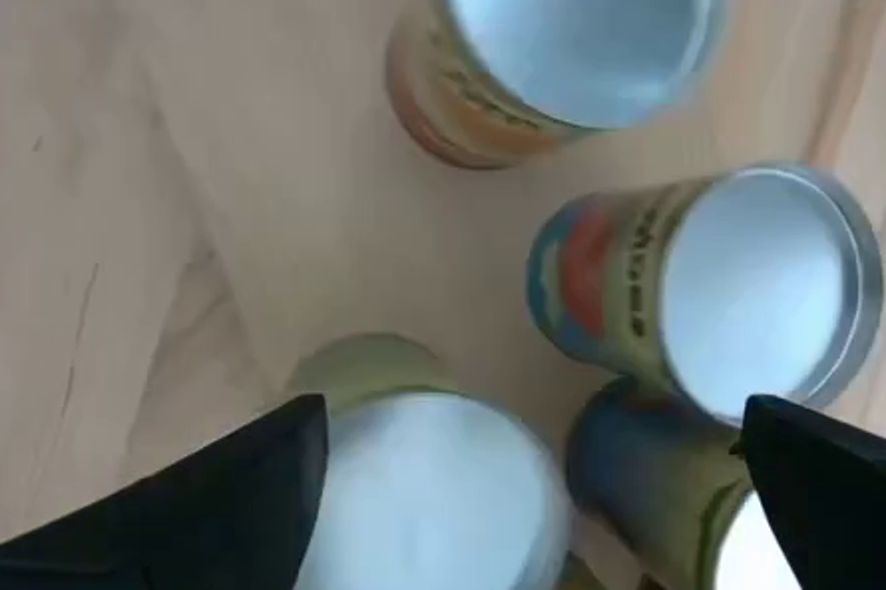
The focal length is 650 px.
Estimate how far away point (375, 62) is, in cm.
22.5
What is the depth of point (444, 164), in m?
0.236
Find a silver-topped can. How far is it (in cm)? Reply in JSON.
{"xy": [703, 282], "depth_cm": 16.1}
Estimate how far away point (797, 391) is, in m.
0.172
